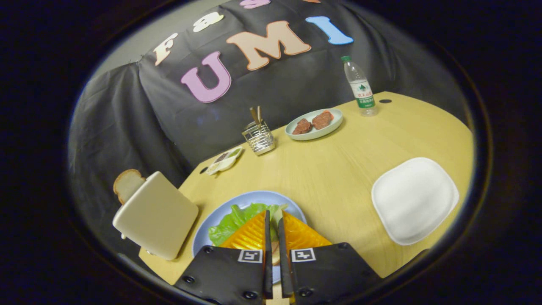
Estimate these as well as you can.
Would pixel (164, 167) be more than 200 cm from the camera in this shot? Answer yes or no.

no

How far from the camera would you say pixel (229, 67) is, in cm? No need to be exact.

~59 cm

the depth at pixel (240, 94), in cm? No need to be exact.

~69 cm

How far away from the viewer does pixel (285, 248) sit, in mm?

~78 mm

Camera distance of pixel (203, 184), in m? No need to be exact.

~0.49 m

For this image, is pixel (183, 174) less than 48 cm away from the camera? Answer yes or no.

no

